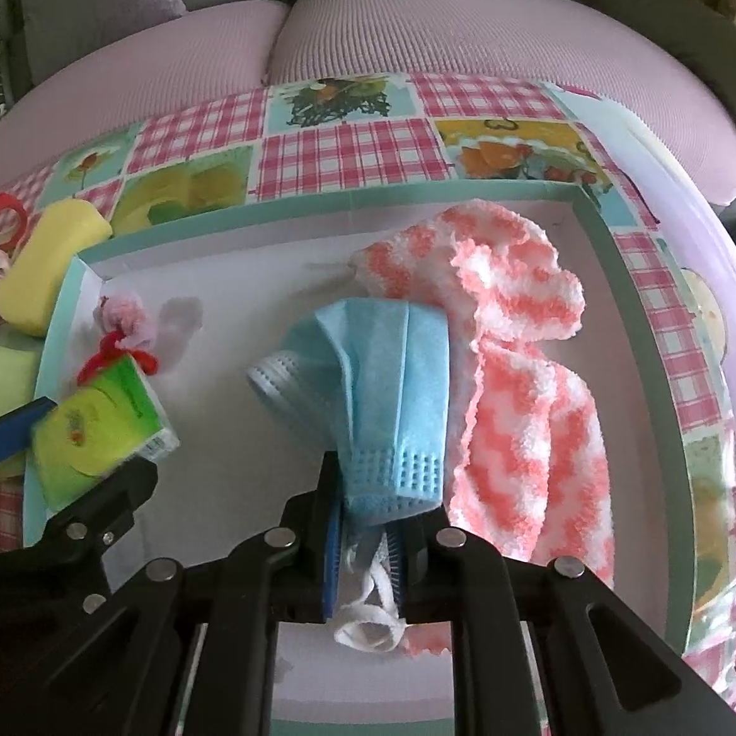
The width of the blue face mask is 49 mm.
